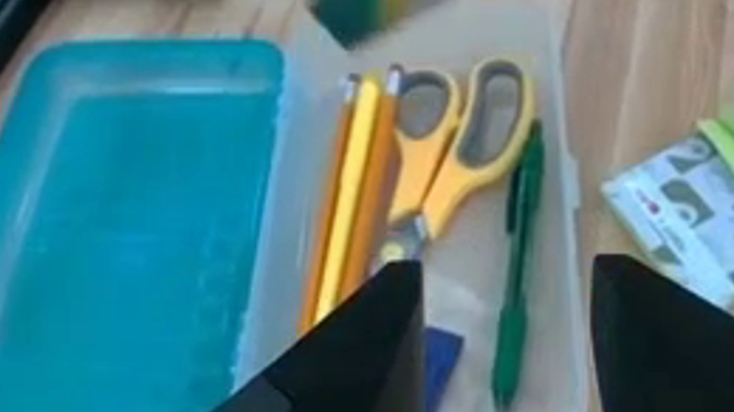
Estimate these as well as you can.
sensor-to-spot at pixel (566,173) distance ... 16.0 inches
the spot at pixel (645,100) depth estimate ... 17.2 inches
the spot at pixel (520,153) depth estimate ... 16.4 inches
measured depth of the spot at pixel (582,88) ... 17.7 inches
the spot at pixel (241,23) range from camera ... 20.9 inches
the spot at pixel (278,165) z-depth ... 17.9 inches
